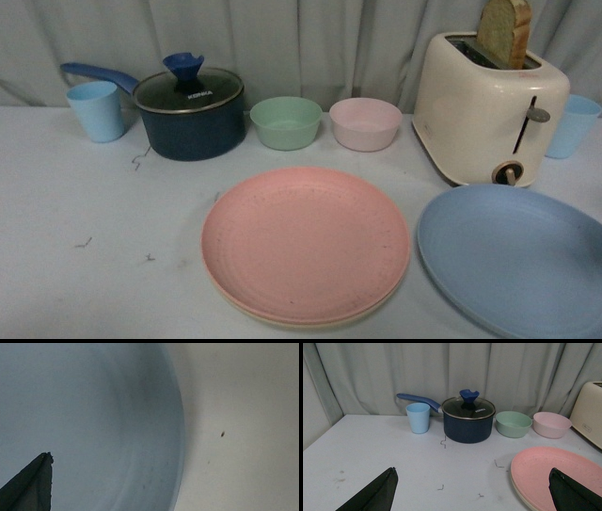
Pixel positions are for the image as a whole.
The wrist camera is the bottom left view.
### Q: lateral offset of the blue plate at 14,410 from the end effector's fingertips. No need to be exact.
Left by 9 cm

### how far forward along the gripper's axis is the blue plate at 14,410 relative to the finger tips
No need to be exact.
Approximately 9 cm

